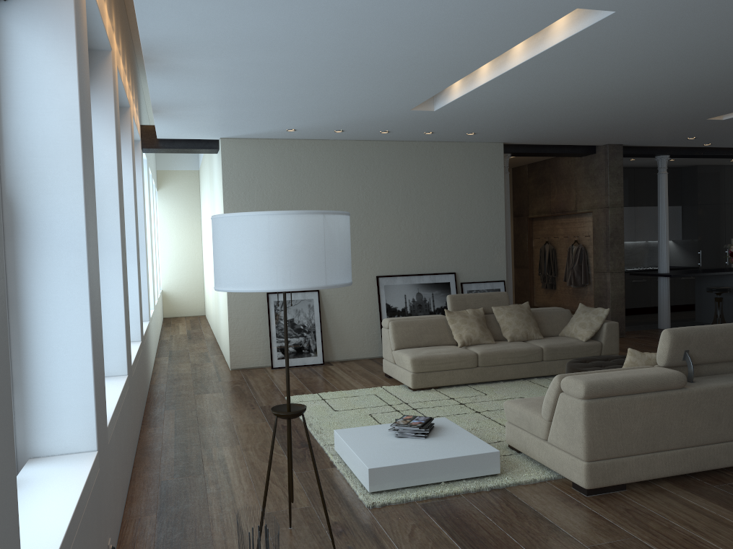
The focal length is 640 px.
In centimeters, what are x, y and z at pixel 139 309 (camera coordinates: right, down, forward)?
(-227, 35, 638)

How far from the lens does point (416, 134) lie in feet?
27.6

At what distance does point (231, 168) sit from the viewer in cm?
823

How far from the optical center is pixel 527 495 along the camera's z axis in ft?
12.8

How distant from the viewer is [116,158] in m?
4.56

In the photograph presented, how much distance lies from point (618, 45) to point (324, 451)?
12.4 feet

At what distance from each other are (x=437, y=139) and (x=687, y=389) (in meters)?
5.59

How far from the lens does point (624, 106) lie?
7.04m

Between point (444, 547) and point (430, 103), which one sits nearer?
point (444, 547)

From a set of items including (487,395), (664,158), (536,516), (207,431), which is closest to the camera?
(536,516)

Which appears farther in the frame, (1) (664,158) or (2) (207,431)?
(1) (664,158)

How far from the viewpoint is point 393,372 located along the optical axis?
7.23m

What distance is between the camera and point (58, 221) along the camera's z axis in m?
2.79

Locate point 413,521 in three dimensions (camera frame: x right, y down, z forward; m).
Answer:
(0.26, 1.39, 3.59)

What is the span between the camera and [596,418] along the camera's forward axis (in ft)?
12.6

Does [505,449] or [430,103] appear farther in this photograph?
[430,103]

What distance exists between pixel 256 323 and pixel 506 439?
4433 millimetres

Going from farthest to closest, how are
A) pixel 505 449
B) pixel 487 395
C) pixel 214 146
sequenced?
pixel 214 146 > pixel 487 395 > pixel 505 449

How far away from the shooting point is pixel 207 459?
478cm

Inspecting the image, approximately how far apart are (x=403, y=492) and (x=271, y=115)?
175 inches

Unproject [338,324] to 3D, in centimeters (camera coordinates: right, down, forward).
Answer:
(-38, 68, 870)

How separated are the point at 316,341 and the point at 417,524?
5.04 metres

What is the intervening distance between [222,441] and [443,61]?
11.6 feet
